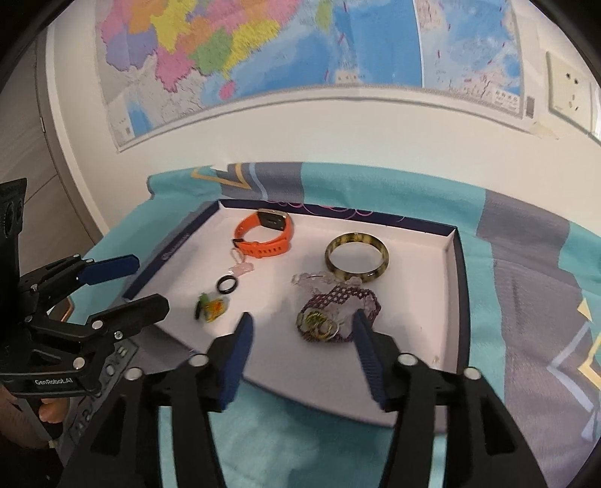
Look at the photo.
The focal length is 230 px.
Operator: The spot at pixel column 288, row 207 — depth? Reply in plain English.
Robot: The range from the camera to the spot at pixel column 288, row 207 is 26 cm.
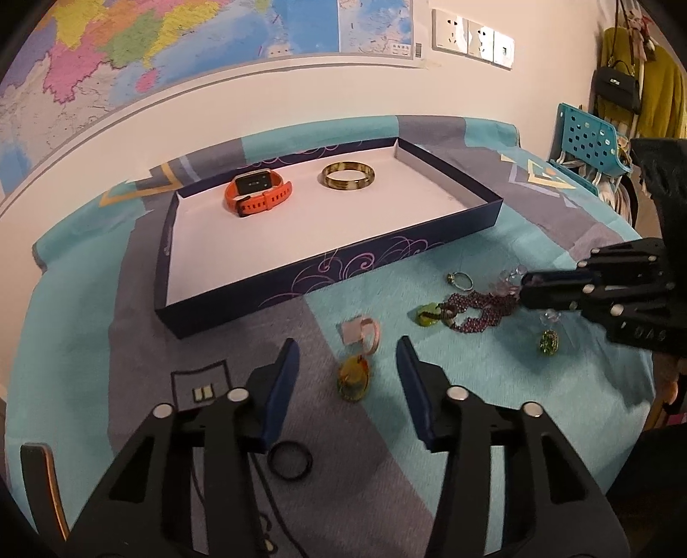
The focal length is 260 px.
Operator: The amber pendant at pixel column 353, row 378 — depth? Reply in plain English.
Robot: The range from the camera to the amber pendant at pixel column 353, row 378 is 13 cm.
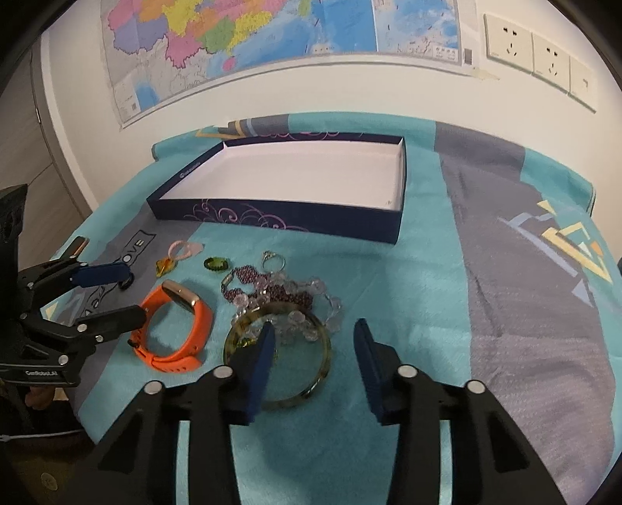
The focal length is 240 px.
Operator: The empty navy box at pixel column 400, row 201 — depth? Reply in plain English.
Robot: The range from the camera to the empty navy box at pixel column 400, row 201 is 17 cm.
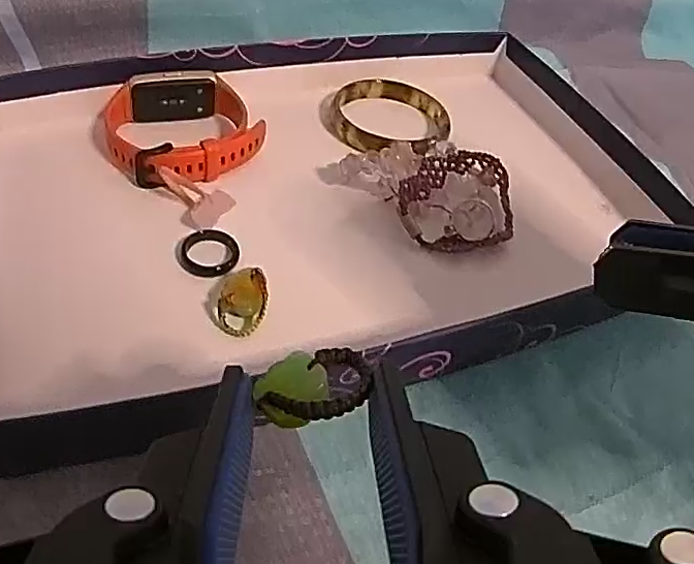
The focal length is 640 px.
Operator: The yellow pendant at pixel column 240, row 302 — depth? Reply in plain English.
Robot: The range from the camera to the yellow pendant at pixel column 240, row 302 is 21 cm.
